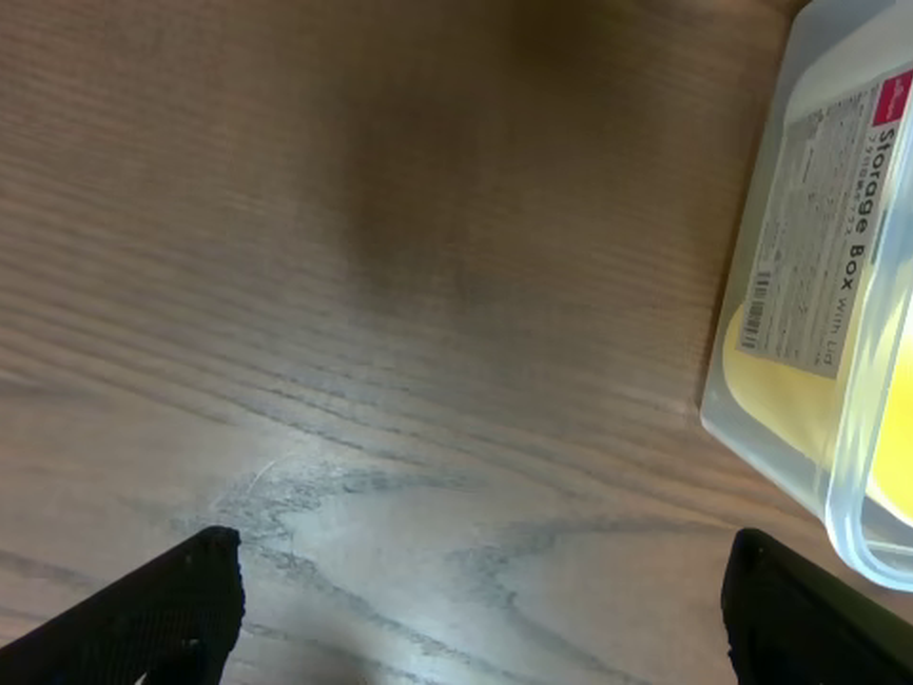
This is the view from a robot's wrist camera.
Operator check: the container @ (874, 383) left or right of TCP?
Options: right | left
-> right
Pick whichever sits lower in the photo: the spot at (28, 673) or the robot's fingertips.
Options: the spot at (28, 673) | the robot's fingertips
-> the spot at (28, 673)
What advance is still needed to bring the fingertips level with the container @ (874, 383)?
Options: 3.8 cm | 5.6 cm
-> 5.6 cm
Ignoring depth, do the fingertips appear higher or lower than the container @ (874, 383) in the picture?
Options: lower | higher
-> lower
